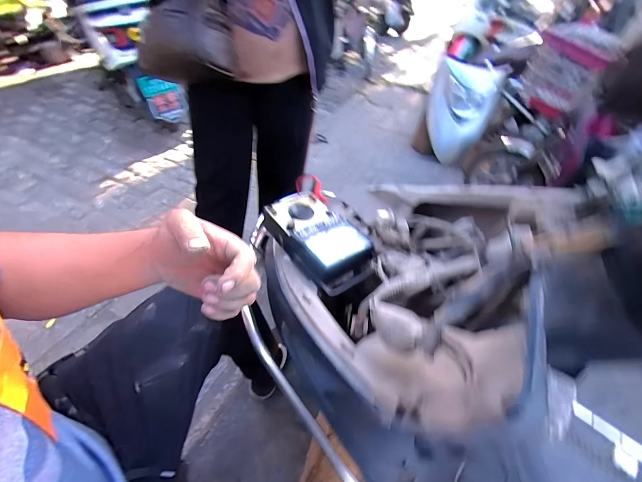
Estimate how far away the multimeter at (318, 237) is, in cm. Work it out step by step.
Edges: (279, 199), (361, 280)
True span ≈ 18.7 cm
Span in pixels = √((361 − 279)² + (280 − 199)²) = 115 px
Focal length ≈ 310 px
Distance from the camera = focal length × true span / span in pixels = 310 × 18.7 / 115 = 50.4 cm
